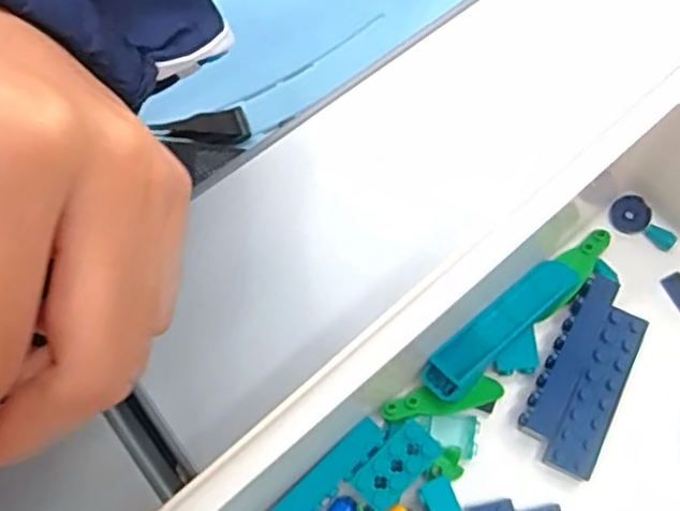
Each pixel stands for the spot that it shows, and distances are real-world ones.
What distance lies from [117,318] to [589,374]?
7.28 inches

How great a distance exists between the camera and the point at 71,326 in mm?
147

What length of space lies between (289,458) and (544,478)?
93 mm

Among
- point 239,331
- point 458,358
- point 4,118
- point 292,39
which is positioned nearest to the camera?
point 4,118

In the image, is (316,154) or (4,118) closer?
(4,118)

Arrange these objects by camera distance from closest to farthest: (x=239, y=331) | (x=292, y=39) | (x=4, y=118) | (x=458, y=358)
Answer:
1. (x=4, y=118)
2. (x=458, y=358)
3. (x=239, y=331)
4. (x=292, y=39)

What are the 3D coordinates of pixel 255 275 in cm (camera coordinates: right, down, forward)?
(-3.4, 0.8, 29.7)

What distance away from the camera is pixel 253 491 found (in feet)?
0.846

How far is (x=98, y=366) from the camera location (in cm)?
14.7

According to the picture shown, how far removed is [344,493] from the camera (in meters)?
0.261

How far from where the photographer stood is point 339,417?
0.267 m

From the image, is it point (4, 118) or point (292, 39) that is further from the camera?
point (292, 39)

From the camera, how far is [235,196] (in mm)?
302

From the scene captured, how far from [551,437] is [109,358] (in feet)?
0.576

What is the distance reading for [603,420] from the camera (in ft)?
0.865

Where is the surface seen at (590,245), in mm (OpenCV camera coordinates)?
(97, -4, 283)

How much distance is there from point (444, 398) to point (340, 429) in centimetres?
4.0

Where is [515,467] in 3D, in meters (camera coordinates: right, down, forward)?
(0.064, 0.078, 0.267)

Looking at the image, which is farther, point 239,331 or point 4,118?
point 239,331

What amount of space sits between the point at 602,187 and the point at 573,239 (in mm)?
28

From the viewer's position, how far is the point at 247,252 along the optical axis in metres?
0.298

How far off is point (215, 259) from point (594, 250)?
15.0 cm

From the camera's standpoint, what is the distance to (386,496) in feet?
0.821
